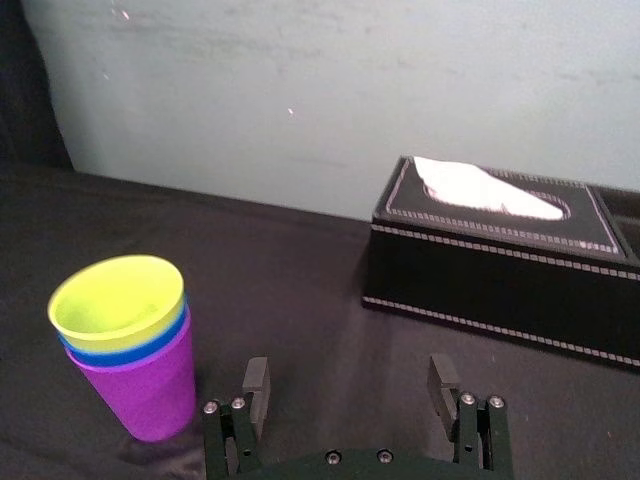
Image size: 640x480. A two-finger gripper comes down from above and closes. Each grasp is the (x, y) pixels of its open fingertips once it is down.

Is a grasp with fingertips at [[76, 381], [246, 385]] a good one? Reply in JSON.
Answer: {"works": false, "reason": "finger_hits_object"}

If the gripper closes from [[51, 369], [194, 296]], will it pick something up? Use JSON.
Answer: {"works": true}

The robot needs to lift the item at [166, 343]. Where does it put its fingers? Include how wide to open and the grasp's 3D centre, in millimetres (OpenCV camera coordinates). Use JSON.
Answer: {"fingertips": [[45, 366], [206, 305]], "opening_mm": 85, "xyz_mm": [-106, 49, 219]}

